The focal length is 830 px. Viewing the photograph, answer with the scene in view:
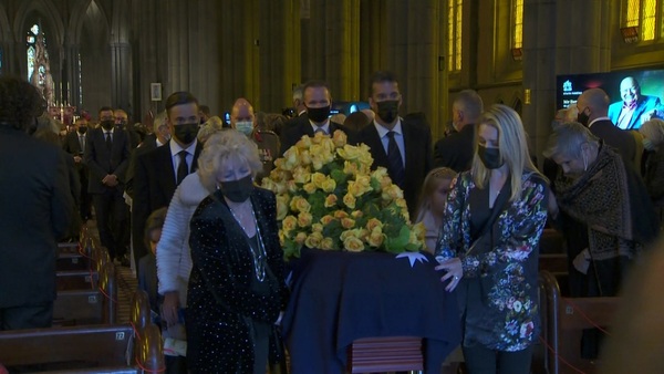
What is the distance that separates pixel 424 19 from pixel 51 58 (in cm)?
3489

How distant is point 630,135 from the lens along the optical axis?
7.25m

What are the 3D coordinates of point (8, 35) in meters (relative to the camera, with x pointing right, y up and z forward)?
(-17.43, 8.14, 44.56)

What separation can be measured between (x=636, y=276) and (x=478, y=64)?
2492cm

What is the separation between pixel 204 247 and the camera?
138 inches

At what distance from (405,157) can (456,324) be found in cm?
248

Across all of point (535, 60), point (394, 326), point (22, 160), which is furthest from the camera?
point (535, 60)

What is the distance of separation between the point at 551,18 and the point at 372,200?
31.3 ft

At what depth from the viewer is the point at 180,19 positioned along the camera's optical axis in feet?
102

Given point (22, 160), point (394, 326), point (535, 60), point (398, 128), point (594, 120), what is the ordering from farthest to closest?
1. point (535, 60)
2. point (594, 120)
3. point (398, 128)
4. point (22, 160)
5. point (394, 326)

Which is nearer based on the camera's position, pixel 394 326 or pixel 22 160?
pixel 394 326

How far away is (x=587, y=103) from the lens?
7.18 meters

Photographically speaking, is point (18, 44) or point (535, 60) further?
point (18, 44)

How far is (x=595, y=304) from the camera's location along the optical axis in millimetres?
4066

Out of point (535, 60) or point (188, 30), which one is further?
point (188, 30)

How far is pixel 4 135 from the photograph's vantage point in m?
4.18

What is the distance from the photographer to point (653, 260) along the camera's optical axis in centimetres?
91

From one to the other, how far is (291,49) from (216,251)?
2316 cm

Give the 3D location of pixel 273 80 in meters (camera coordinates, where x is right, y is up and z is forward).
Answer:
(-1.85, 3.40, 26.36)

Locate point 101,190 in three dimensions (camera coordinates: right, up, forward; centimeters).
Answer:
(-307, -5, 1101)

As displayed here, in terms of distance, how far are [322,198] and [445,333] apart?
819mm

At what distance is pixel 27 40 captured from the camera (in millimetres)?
45594

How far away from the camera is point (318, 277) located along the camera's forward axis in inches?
137
